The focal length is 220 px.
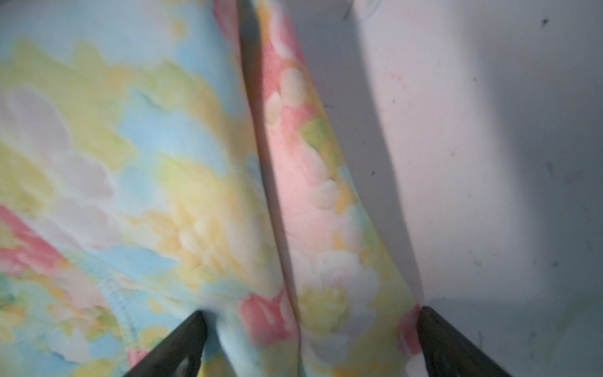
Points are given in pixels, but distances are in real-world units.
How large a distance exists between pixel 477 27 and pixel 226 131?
0.322 ft

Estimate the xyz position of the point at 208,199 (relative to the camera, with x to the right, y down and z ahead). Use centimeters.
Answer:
(-3.0, 0.4, 7.2)

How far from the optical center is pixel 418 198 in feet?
0.297

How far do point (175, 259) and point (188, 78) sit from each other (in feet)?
0.190

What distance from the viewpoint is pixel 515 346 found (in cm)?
9.5

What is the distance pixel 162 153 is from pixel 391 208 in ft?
0.282

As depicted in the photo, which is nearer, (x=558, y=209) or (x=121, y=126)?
(x=121, y=126)

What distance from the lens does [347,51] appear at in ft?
0.279

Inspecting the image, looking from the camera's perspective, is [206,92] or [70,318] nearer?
[206,92]

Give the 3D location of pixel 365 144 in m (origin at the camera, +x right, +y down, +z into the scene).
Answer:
(0.026, -0.017, 0.089)

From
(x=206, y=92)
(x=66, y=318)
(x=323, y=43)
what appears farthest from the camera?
(x=66, y=318)

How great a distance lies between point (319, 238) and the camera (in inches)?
3.43

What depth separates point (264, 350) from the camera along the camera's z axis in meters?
0.087

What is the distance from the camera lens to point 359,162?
0.295ft

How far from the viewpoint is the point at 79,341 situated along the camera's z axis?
109 mm

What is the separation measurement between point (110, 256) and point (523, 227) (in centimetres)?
16.5

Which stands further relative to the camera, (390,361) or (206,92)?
(390,361)

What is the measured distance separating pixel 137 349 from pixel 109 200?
0.071 m

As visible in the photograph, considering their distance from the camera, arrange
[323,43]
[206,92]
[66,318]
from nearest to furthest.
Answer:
[206,92], [323,43], [66,318]

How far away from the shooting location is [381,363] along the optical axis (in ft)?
0.304

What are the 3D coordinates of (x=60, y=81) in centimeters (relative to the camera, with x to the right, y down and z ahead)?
(-6.7, -2.8, 6.4)

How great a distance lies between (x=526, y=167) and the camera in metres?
0.086

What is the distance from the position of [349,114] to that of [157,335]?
0.124 metres
